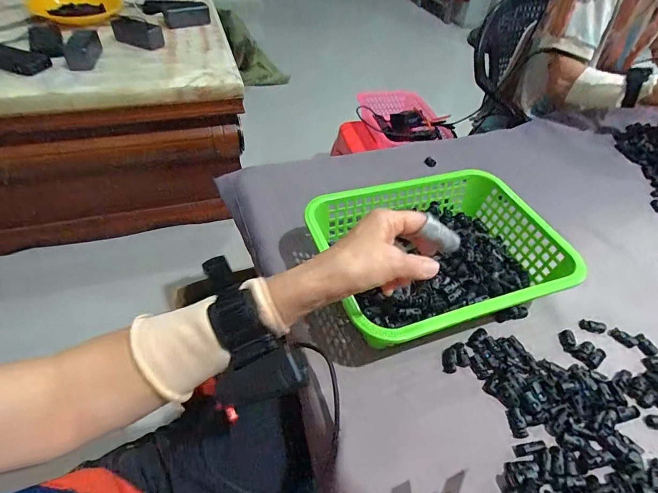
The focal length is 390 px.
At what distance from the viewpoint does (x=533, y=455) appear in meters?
0.38

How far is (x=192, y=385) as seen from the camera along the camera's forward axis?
12.17 inches

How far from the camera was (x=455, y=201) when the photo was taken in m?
0.59

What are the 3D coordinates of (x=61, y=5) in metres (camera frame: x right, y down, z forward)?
(-0.759, -0.685, 1.099)

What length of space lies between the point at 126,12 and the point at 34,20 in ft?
0.81

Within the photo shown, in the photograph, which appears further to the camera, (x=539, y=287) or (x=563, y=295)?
(x=563, y=295)

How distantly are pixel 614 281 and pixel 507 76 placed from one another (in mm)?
725

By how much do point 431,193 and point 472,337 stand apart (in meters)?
0.21

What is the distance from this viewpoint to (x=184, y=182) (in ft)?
3.73

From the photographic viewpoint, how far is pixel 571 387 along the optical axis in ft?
1.37

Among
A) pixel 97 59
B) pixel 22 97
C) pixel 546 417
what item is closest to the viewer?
pixel 546 417

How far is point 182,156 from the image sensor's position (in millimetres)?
1062

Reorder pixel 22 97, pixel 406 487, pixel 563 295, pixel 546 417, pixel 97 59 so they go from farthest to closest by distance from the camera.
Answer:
pixel 97 59, pixel 22 97, pixel 563 295, pixel 546 417, pixel 406 487

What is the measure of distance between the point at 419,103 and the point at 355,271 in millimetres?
1172

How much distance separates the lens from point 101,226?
1.16 meters

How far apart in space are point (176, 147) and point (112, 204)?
0.27 meters

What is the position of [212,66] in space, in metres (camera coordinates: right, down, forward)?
(-0.296, -0.456, 0.981)

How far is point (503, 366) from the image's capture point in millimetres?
437

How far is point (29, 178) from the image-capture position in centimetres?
97.3

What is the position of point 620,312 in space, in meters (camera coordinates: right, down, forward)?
(0.383, 0.086, 0.508)

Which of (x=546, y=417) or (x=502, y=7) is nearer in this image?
(x=546, y=417)

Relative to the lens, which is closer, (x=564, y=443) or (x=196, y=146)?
(x=564, y=443)

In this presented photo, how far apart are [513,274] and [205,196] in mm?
950
